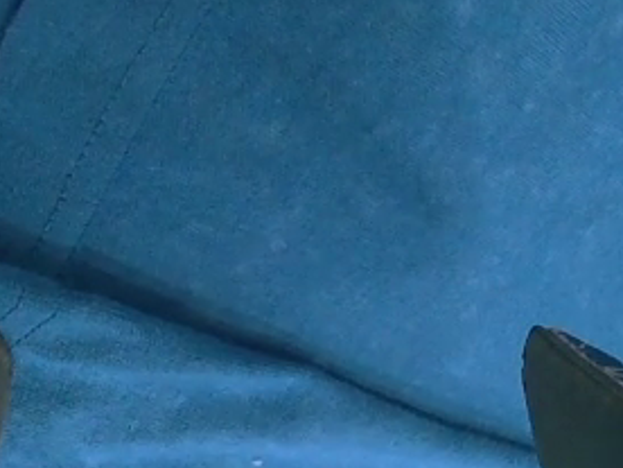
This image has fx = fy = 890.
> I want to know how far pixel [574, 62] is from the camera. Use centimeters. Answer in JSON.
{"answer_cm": 16}
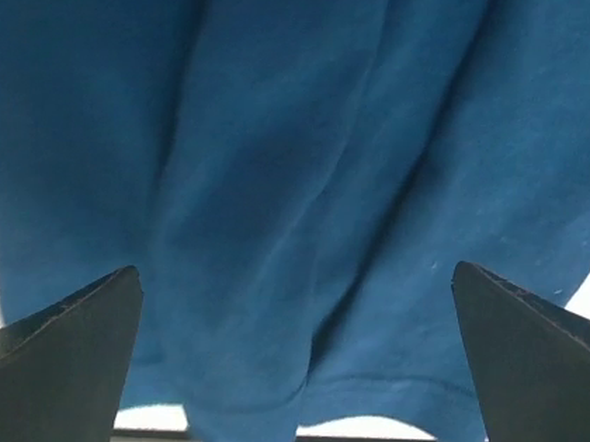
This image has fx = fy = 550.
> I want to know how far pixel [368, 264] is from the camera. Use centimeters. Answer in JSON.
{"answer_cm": 18}
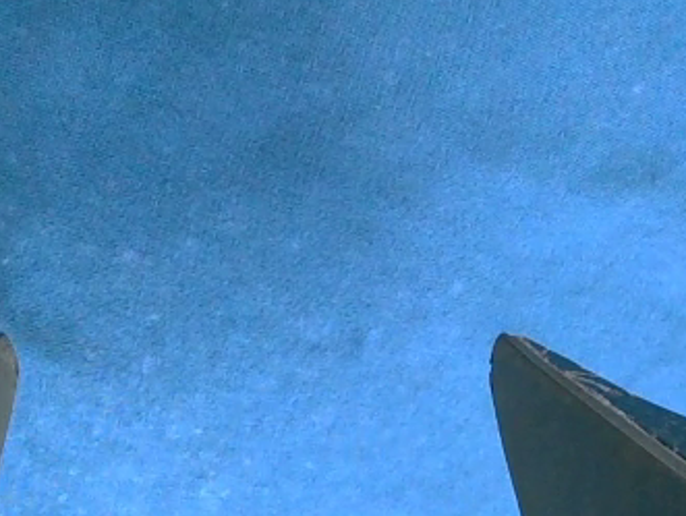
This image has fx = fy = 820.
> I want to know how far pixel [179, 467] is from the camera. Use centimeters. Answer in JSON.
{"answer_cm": 19}
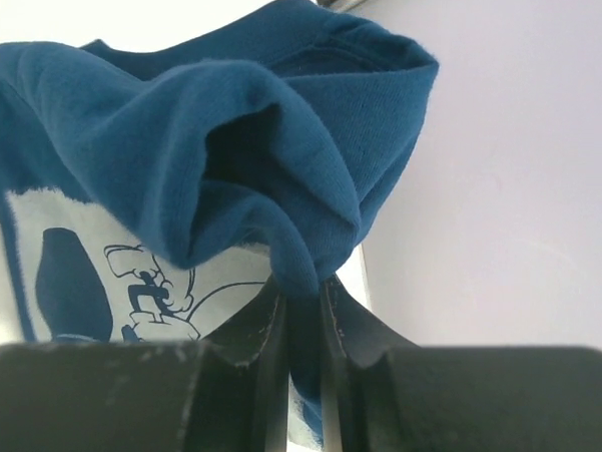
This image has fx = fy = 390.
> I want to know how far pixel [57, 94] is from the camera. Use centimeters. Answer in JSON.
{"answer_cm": 13}
